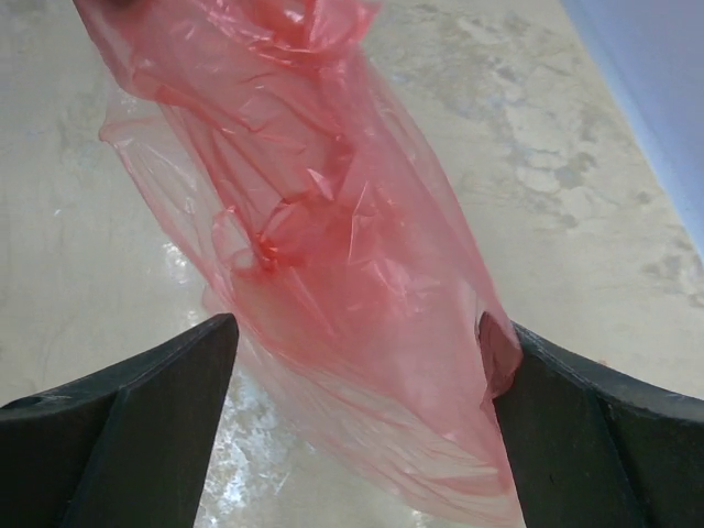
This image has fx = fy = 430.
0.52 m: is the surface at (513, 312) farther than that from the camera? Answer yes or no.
no
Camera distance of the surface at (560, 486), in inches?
3.5 in
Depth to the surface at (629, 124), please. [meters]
0.439 m
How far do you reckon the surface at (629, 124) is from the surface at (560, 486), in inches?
18.3 in
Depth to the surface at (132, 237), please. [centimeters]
39.4 cm
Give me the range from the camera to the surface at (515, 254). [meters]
0.398 m
